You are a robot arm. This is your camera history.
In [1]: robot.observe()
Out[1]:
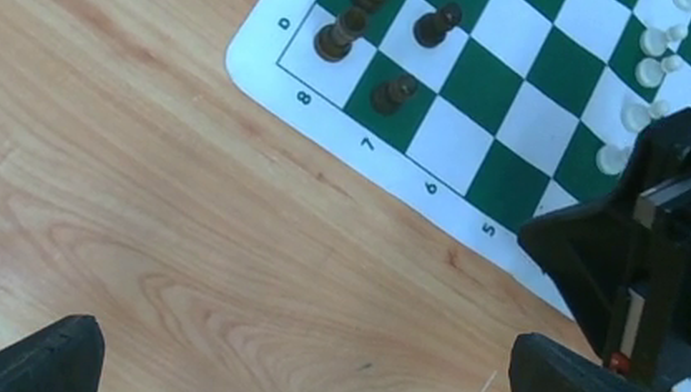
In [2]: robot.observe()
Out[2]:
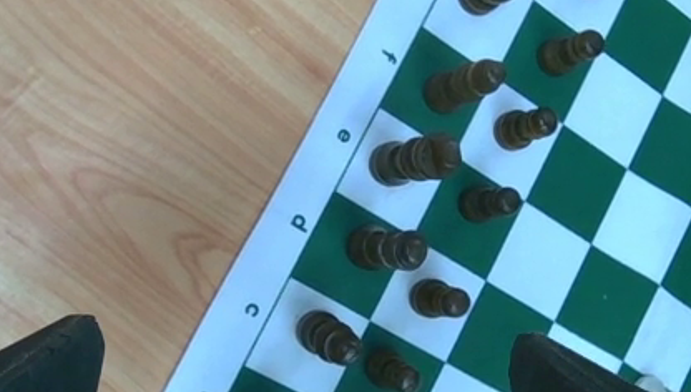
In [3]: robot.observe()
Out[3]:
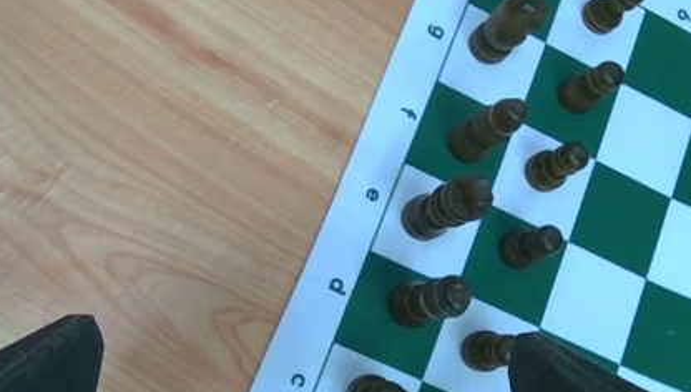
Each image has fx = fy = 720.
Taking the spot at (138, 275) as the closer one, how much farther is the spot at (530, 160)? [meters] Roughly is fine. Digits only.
0.04

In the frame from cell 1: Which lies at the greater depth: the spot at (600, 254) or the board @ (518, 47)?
board @ (518, 47)

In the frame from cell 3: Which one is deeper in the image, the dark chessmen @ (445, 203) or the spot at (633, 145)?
spot at (633, 145)

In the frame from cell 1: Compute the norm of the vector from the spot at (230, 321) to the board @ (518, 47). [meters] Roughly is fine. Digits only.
0.21

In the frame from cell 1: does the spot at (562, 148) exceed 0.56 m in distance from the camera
no

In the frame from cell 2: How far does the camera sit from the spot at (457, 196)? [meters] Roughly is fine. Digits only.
0.29

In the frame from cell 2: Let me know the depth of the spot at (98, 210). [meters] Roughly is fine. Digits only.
0.25

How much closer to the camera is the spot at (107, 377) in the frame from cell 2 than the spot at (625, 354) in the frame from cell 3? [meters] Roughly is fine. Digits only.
0.04

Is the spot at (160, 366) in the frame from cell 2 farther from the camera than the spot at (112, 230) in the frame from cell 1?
no

